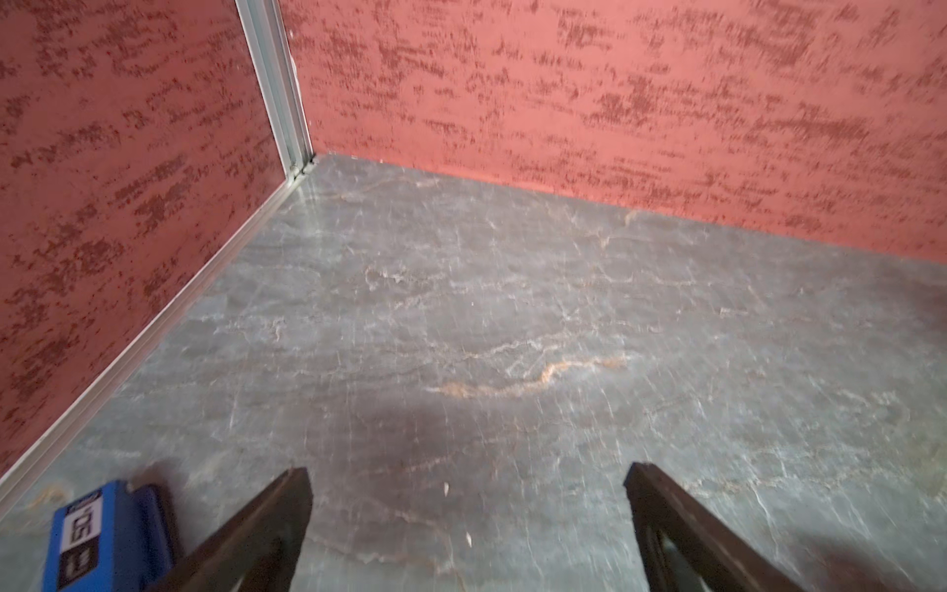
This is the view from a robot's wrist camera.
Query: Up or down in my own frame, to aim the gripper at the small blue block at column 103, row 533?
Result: down
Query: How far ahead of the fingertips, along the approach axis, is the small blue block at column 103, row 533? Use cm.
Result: 2.6 centimetres
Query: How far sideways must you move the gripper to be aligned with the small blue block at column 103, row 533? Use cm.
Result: left by 16.6 centimetres
